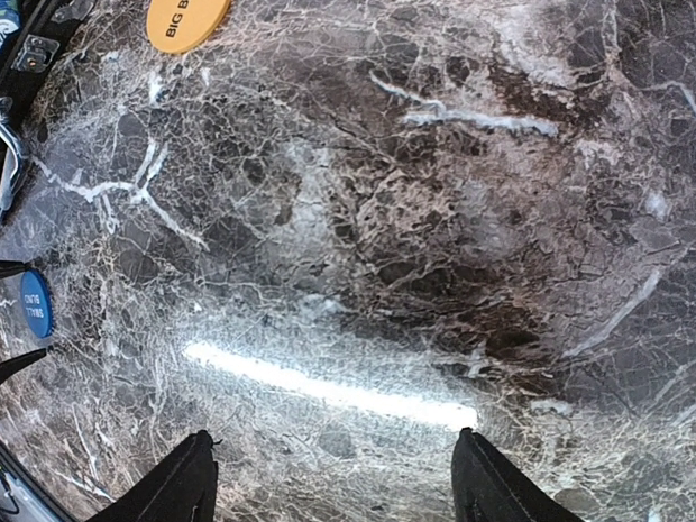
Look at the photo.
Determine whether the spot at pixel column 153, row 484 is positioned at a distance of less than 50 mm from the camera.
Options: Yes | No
No
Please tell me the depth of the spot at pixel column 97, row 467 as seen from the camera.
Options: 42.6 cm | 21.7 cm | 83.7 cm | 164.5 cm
21.7 cm
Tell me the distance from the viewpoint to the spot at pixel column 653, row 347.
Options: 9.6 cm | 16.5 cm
9.6 cm
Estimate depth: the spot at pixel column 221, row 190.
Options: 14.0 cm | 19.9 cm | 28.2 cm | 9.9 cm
14.0 cm
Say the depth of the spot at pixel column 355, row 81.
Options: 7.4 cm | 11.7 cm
11.7 cm
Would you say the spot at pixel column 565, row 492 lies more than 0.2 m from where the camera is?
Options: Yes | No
No
